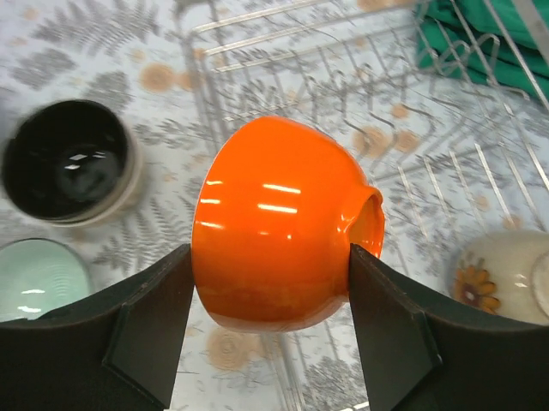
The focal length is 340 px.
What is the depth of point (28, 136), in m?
0.301
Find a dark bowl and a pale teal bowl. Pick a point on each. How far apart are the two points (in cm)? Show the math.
Dark bowl: at (65, 157), depth ≈ 32.3 cm
Pale teal bowl: at (45, 277), depth ≈ 33.3 cm
Gap in the image plane ≈ 12.1 cm
Depth gap = 33.3 - 32.3 = 1.0 cm
Straight-line distance = √(gap in the image plane² + depth gap²) = √(12.1² + 1.0²) = 12.1 cm
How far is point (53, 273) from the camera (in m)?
0.333
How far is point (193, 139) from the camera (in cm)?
37.9
